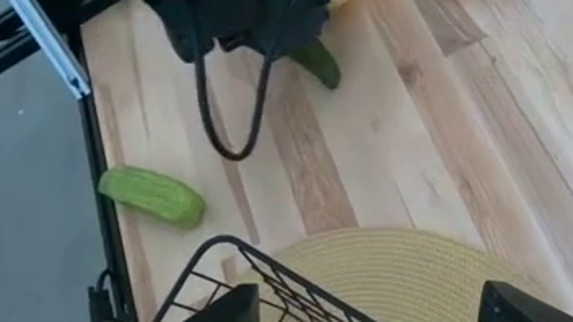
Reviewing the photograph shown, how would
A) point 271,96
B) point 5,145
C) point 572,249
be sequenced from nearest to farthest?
point 572,249, point 271,96, point 5,145

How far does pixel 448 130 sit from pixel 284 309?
0.692 ft

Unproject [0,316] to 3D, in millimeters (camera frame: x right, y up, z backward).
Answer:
(-911, -498, -1687)

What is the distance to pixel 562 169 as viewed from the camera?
403 mm

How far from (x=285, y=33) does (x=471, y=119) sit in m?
0.177

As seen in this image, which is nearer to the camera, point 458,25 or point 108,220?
point 458,25

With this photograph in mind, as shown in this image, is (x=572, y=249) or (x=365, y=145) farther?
(x=365, y=145)

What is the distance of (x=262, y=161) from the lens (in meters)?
0.518

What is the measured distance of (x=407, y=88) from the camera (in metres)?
0.486

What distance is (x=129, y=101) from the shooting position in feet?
2.050

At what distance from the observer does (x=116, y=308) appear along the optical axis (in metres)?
0.512

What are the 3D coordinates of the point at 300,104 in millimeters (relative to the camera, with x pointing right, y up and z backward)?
(15, 54, -526)

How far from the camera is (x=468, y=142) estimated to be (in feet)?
1.453

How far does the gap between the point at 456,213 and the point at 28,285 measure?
1628 mm

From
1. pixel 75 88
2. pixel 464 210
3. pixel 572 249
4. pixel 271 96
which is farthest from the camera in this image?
pixel 75 88

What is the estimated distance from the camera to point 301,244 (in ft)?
1.527

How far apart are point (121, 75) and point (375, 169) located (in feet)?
1.134

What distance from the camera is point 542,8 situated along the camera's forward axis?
464 millimetres

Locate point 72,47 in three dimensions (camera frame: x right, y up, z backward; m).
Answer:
(-0.269, 0.141, -0.698)

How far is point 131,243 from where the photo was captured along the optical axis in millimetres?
544

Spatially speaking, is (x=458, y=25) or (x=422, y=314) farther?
(x=458, y=25)

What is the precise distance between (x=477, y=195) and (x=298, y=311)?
0.587ft

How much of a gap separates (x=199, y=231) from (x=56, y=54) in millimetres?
293
